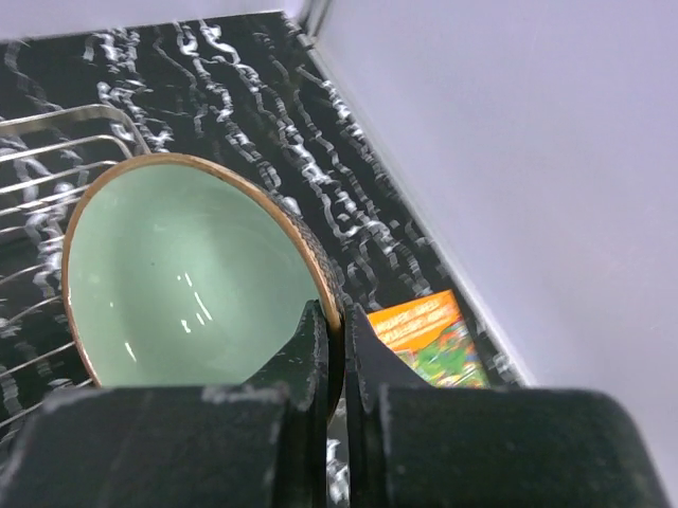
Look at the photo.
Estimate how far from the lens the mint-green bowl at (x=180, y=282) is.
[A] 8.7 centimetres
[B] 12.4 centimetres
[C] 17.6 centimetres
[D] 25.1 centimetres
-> [C] 17.6 centimetres
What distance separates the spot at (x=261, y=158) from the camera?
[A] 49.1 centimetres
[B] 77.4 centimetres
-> [A] 49.1 centimetres
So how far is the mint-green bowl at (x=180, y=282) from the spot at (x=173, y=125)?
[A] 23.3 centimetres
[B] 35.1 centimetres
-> [B] 35.1 centimetres
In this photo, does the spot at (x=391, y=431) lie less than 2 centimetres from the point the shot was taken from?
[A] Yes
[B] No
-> [B] No
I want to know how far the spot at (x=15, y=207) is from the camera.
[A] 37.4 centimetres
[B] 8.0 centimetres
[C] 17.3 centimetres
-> [A] 37.4 centimetres
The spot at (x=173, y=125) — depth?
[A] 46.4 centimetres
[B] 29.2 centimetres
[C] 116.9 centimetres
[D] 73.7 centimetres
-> [A] 46.4 centimetres
